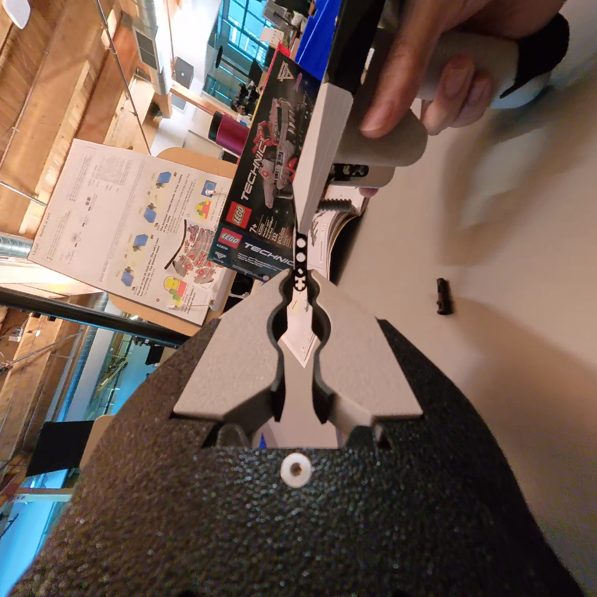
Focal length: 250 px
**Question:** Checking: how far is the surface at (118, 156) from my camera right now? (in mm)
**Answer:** 514 mm

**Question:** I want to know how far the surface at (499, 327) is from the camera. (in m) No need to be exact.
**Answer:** 0.13 m

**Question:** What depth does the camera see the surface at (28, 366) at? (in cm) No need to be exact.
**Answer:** 487 cm

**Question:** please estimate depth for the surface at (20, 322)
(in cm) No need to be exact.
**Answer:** 420 cm

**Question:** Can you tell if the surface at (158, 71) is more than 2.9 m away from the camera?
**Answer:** Yes

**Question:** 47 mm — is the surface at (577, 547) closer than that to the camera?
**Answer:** No

